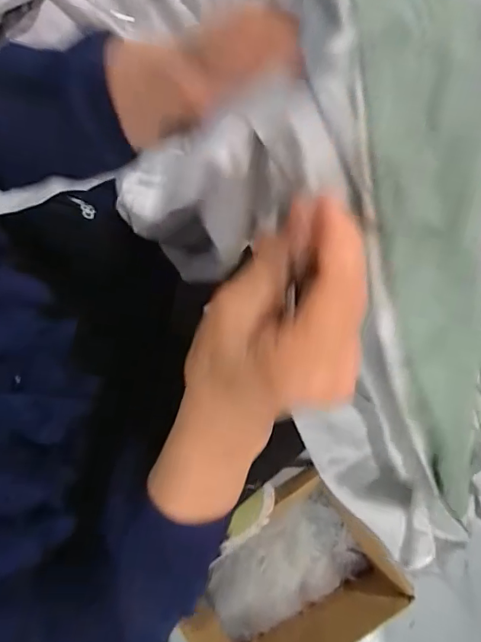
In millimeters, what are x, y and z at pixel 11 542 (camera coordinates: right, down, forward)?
(-113, 111, 246)

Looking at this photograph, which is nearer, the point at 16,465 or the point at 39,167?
the point at 16,465

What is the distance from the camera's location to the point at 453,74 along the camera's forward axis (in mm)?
195

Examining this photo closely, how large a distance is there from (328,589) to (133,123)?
2.461 ft

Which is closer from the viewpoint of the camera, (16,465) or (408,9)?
(408,9)

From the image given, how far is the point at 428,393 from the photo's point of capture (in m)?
0.279

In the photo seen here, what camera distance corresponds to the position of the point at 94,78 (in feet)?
1.009

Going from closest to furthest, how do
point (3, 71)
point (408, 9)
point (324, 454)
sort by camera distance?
point (408, 9), point (3, 71), point (324, 454)

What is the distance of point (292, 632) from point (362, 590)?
131 mm

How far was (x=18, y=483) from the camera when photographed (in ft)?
0.860

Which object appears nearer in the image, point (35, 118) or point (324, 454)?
point (35, 118)

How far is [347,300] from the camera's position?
0.612 feet

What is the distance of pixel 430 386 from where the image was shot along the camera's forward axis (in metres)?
0.277

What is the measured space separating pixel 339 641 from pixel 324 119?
75.1 centimetres

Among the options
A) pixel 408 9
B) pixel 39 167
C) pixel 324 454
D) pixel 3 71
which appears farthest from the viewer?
pixel 324 454

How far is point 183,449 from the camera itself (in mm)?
266

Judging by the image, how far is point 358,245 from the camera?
185mm

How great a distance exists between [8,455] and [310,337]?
182mm

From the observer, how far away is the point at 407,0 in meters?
0.191

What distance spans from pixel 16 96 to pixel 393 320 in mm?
283

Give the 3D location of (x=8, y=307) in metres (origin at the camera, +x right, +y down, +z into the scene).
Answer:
(-0.140, -0.009, 0.297)

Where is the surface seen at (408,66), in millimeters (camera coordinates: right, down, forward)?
(74, -111, 197)

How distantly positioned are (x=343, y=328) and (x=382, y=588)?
2.448 ft
